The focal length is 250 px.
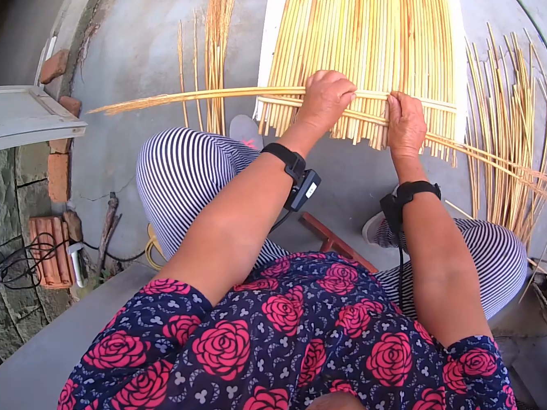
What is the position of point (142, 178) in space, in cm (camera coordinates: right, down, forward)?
(-17.1, -3.5, 29.5)

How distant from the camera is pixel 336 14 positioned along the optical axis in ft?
1.228

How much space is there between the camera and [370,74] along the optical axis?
0.396 meters

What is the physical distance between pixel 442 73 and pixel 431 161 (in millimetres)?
327

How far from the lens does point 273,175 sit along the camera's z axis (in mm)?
322

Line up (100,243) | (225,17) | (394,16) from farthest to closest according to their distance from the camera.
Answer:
(100,243), (225,17), (394,16)

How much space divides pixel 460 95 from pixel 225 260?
1.739 ft

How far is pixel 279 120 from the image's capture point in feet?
1.470

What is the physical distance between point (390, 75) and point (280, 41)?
22.0 cm

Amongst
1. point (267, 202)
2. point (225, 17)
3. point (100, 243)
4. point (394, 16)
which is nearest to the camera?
point (267, 202)

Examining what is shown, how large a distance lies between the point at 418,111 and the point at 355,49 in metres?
0.169

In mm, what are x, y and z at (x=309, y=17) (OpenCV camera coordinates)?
(61, -366, 384)

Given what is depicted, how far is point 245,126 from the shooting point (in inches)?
26.09

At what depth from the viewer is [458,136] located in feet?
1.303

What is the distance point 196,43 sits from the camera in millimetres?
647

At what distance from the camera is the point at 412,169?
35.3 centimetres

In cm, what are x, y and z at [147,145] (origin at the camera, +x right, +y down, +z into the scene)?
(-17.1, -8.1, 30.3)

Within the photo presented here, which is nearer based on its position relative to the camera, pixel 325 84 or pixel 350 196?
pixel 325 84

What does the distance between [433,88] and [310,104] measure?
0.264 metres

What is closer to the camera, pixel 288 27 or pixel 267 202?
pixel 267 202

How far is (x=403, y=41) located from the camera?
1.201 ft

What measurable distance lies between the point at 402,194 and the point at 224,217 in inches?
10.40

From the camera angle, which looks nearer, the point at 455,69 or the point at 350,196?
the point at 455,69
